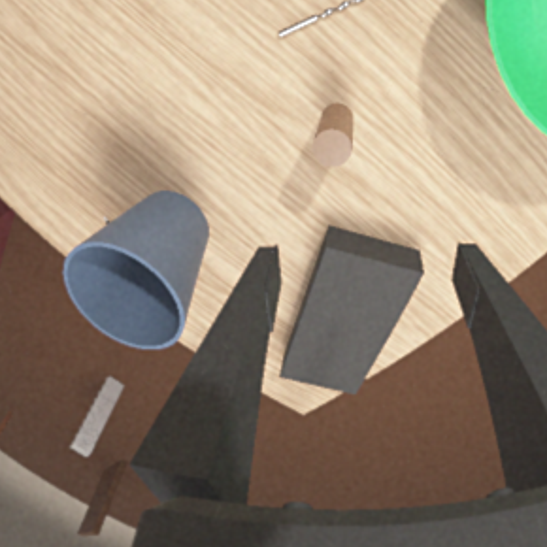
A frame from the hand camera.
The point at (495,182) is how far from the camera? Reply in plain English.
The point at (495,182) sits about 255 millimeters away.
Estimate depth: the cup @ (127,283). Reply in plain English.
It's roughly 310 millimeters from the lens.
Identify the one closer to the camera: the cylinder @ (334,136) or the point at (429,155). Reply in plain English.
the cylinder @ (334,136)
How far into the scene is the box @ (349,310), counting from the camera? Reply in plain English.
Depth: 309 millimeters.
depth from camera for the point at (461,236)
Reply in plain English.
Depth: 286 millimeters.
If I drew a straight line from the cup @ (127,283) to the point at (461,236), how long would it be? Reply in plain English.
Roughly 254 millimeters.
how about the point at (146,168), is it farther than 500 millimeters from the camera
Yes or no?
no
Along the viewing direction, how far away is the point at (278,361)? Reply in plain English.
Estimated at 407 millimeters.
